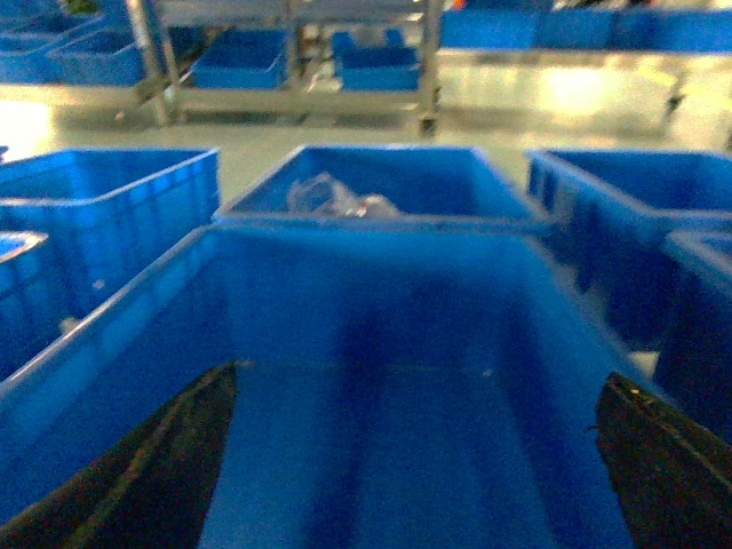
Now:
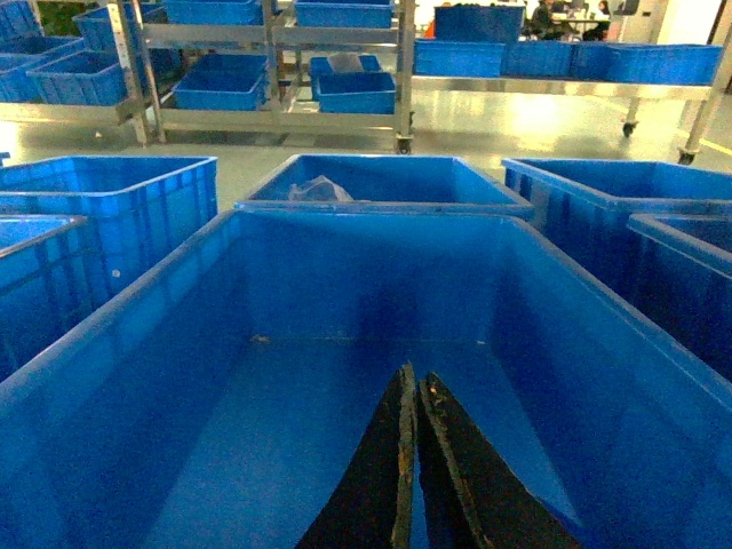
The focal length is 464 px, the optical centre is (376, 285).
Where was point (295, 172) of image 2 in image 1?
[297, 167]
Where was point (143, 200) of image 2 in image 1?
[127, 206]
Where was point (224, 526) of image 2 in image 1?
out of view
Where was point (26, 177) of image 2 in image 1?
[21, 174]
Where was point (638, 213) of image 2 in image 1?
[676, 231]
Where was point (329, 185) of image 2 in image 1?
[329, 186]
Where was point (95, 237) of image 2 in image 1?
[73, 248]
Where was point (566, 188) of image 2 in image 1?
[595, 193]
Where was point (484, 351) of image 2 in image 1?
[489, 385]
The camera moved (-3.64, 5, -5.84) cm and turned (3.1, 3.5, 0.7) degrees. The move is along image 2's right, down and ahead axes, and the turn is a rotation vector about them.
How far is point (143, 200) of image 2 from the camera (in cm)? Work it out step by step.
In image 1: (127, 206)
Lens distortion: small
Corrected for the turn = (127, 206) rotated by (-3.1, -3.5, -0.7) degrees = (90, 233)
Parallax in x = 90 − 143 = -53 px
Pixels from centre = 90 − 376 = -286 px
Depth = (focal length × move right − pixels from centre × move ahead) / parallax = (464 × (-3.64) − (-286) × (-5.84)) / (-53) = (-1688.96 − 1670.24) / (-53) = -3359.2 / (-53) = 63.4 cm
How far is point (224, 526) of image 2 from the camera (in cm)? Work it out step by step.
In image 1: out of view, so can't triangulate
Depth by eye ≈ 31.7 cm
